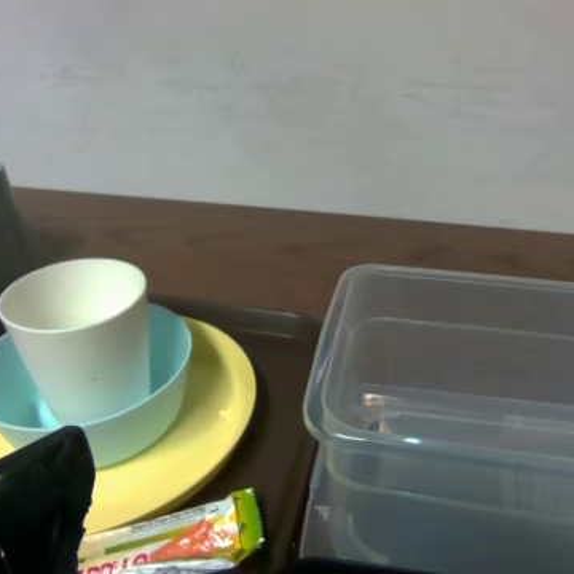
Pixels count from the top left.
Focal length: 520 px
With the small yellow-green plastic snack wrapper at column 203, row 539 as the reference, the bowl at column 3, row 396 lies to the left in the picture.
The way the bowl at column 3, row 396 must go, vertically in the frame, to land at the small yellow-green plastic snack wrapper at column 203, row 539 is down.
